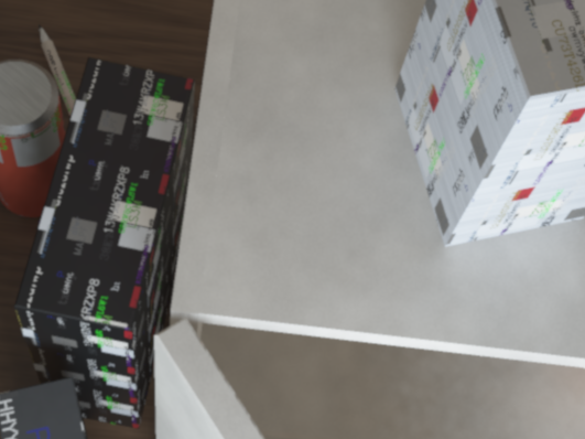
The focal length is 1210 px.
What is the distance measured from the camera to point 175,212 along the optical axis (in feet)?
2.395

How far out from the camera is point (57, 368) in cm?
70.1

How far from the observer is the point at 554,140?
40.9 centimetres

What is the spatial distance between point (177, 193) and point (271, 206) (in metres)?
0.240

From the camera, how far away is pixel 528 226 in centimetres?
48.8

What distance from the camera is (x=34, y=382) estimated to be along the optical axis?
0.808 m

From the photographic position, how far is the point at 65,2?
3.040 feet

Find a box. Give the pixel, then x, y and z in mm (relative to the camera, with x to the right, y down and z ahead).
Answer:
(538, 79), at (77, -44, 376)

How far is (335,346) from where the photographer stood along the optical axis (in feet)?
2.118

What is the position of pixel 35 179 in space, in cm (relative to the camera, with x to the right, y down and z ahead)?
(-16.8, -2.6, 79.6)

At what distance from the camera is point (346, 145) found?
499 mm

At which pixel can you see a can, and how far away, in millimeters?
(19, 131), 735 millimeters

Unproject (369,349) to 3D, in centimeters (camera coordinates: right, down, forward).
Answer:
(4.1, 7.0, 64.7)
